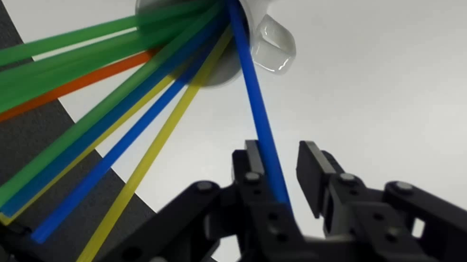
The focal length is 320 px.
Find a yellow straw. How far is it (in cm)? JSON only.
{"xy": [212, 61], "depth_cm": 24.7}
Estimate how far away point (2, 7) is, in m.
1.447
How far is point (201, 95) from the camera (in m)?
0.387
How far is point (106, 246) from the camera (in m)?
2.437
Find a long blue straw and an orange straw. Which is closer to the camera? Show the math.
Long blue straw: at (42, 233), depth ≈ 18.9 cm
Orange straw: at (141, 58), depth ≈ 23.1 cm
Compare the depths: 18.9 < 23.1
Answer: long blue straw
